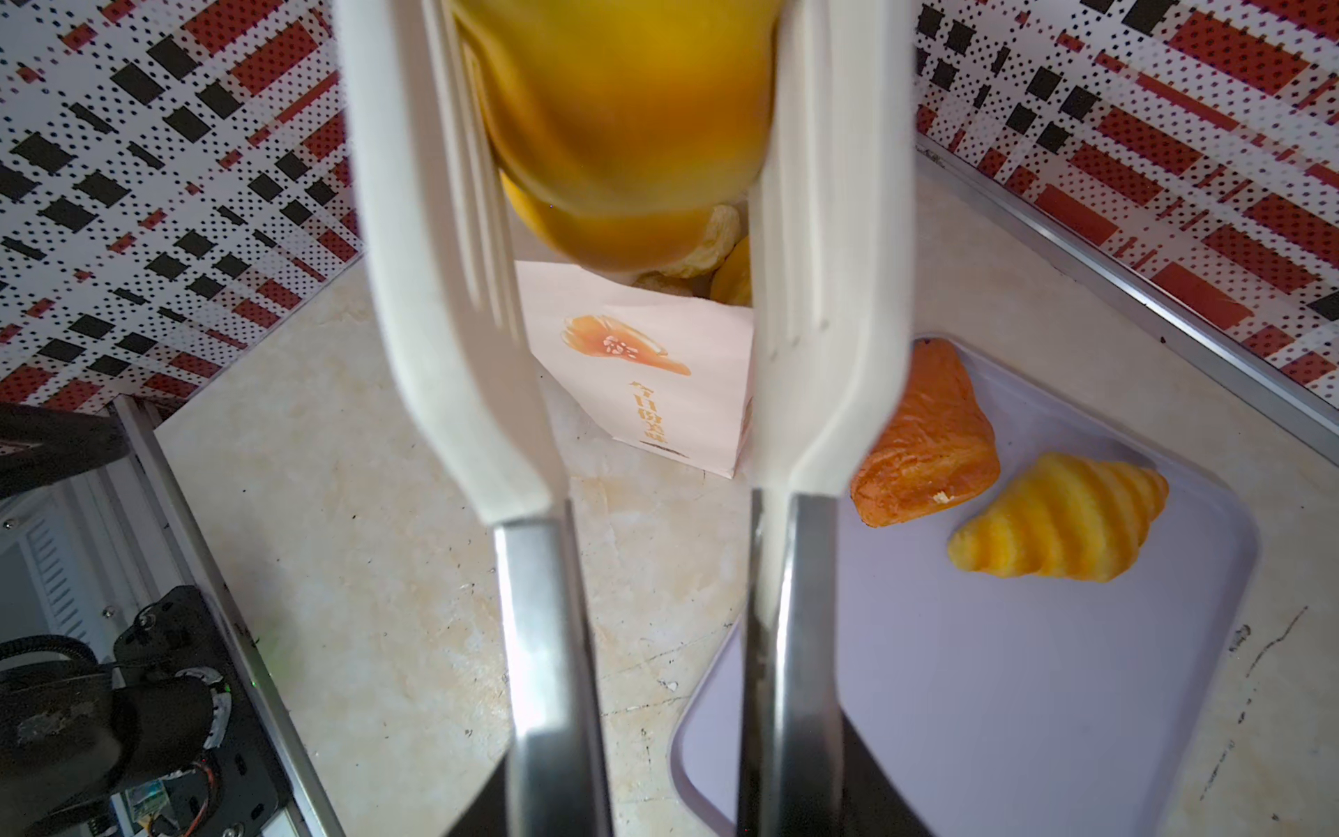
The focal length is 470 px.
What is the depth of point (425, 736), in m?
0.359
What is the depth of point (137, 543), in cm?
42.7
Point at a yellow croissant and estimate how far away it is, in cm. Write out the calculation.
Pixel: (1067, 524)
Edge pixels: (1050, 575), (1067, 455)
Apparent size = √((1067 - 1050)² + (575 - 455)²) = 121 px
Real size ≈ 7.7 cm
Depth = focal length × real size / apparent size = 470 × 7.7 / 121 = 29.9 cm
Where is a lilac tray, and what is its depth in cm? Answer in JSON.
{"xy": [1020, 690], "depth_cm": 31.9}
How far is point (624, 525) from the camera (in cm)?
38.5
